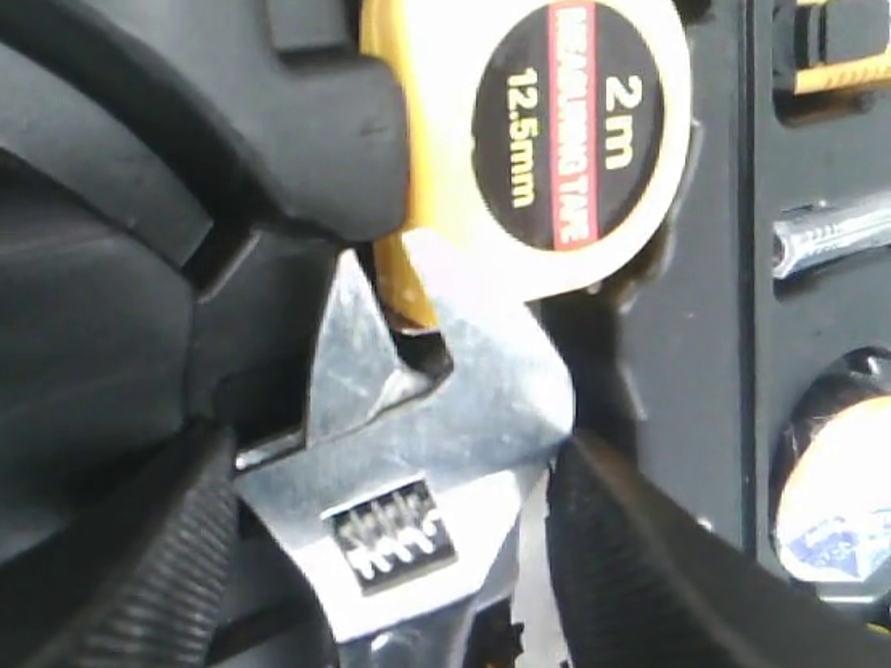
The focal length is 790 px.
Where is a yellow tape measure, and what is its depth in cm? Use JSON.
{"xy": [537, 94], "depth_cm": 13.1}
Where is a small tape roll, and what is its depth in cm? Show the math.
Position in the image: (830, 499)
Edges: (832, 371), (832, 583)
Size in the image = 583 − 371 = 212 px
Physical size ≈ 5.6 cm
Depth = focal length × physical size ÷ size in the image = 790 × 5.6 ÷ 212 = 20.9 cm
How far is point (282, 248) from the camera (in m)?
0.131
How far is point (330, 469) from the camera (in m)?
0.118
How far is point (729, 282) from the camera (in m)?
0.167
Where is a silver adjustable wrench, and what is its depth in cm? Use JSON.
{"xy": [425, 417], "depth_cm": 11.8}
